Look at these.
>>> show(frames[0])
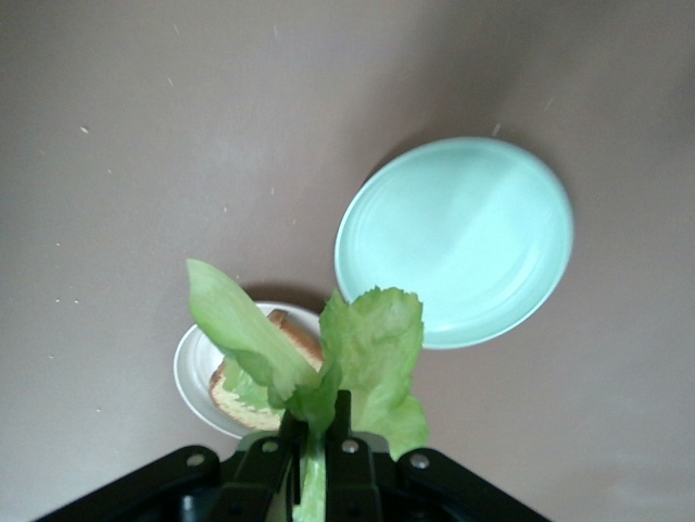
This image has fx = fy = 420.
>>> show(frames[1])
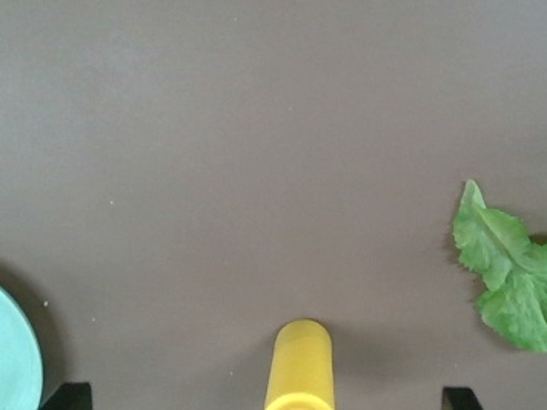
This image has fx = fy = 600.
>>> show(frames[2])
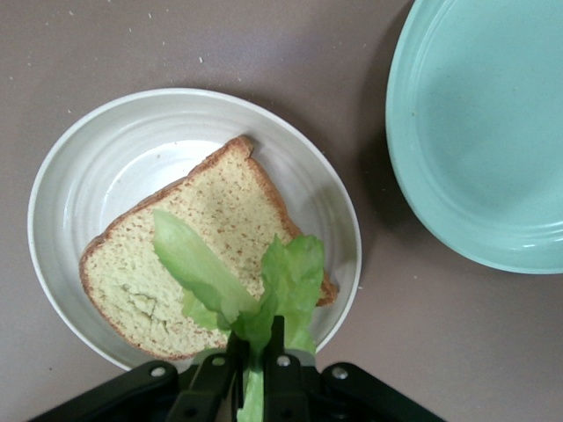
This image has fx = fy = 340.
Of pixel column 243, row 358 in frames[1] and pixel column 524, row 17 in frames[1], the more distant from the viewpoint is pixel column 243, row 358 in frames[1].
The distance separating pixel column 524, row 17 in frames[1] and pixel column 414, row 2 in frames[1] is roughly 8.8 cm.
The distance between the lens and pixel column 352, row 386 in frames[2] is 10.3 cm.
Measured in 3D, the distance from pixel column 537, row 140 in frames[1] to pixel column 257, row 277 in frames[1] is 25.5 cm.
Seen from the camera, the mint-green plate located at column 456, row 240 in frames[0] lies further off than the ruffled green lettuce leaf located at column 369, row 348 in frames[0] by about 20.9 cm.
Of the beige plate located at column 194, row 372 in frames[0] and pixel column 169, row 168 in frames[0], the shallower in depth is pixel column 169, row 168 in frames[0].
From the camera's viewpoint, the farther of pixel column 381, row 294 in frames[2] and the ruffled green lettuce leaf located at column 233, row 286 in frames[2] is pixel column 381, row 294 in frames[2].
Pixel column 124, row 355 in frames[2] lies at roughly 22.8 cm from the camera.
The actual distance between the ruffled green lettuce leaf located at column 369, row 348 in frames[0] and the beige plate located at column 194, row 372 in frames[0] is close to 34.2 cm.
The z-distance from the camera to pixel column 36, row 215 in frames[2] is 20.1 cm.
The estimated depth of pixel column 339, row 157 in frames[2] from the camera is 20.9 cm.
